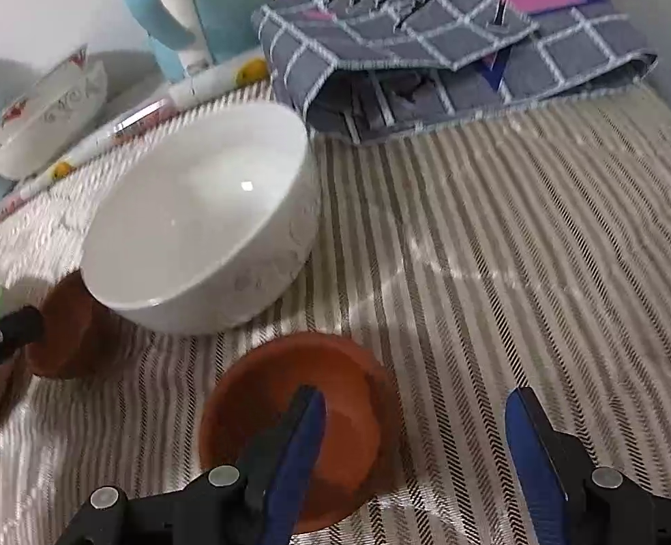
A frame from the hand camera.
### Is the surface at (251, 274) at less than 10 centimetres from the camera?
No.

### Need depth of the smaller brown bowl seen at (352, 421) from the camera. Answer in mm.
142 millimetres.

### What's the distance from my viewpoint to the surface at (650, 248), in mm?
152 millimetres.

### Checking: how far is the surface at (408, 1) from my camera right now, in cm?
26.5 centimetres.

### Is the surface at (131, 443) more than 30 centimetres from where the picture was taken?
No.

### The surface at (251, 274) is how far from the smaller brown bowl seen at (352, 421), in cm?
6.3 centimetres.

